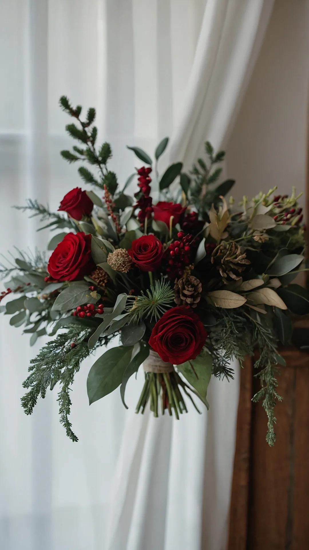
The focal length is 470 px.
[request] Straight-line distance, the green leaf at pixel x=133, y=367 to the red rose at pixel x=178, y=336 in metres?
[reply] about 0.091 metres
[request] Straight-line distance, the bouquet stem at pixel x=162, y=388 to the pine cone at pixel x=230, y=260 in metres?
[reply] about 0.214 metres
[request] Straight-line distance, the evergreen sprig at pixel x=56, y=371 to the berry cluster at pixel x=144, y=196 in metres?
[reply] about 0.252 metres
[request] open gripper how much for the pine cone at pixel x=230, y=260 in metres?
[reply] about 0.047 metres
[request] Compared to 0.04 metres, is the red rose at pixel x=178, y=336 wider? Write 1 for yes and 0 for no.
[reply] 1
[request] Do you know how wide the berry cluster at pixel x=144, y=196 is in metres?
[reply] about 0.022 metres
